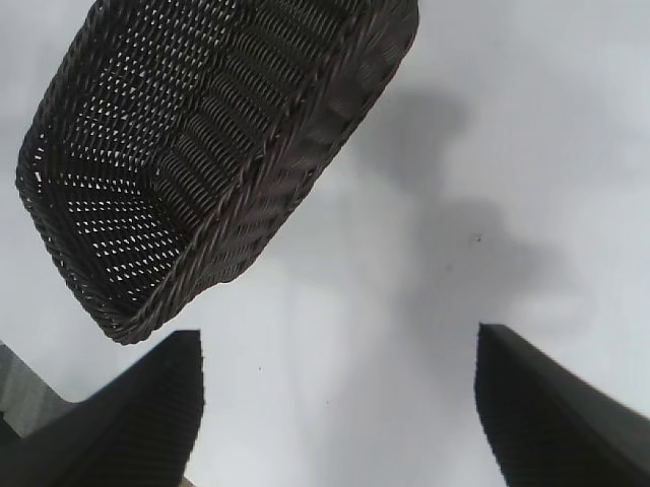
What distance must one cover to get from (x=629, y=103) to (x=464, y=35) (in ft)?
0.340

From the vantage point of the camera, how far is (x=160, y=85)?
379mm

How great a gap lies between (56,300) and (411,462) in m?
0.375

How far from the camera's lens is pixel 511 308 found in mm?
282

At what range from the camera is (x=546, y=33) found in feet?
0.978

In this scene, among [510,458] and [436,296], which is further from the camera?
[436,296]

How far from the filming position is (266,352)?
36.0cm

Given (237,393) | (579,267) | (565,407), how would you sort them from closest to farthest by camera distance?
(565,407) < (579,267) < (237,393)

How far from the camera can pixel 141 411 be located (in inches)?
3.46

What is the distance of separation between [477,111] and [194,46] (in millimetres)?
202

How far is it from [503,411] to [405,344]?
0.206m

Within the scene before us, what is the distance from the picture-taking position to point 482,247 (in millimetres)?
296

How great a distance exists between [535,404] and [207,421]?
1.095 feet

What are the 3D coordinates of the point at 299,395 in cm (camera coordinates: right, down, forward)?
(-1.9, 10.7, 34.2)

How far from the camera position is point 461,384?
0.944 ft

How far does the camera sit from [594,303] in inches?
10.33

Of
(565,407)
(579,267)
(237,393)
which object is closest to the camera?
(565,407)

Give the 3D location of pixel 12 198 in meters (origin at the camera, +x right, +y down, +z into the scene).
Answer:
(-0.339, -0.037, 0.565)

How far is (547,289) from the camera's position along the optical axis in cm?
27.4

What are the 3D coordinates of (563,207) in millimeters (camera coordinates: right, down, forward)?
(125, -13, 279)

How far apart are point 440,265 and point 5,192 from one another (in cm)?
49.7

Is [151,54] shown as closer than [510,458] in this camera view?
No

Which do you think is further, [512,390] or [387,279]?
[387,279]
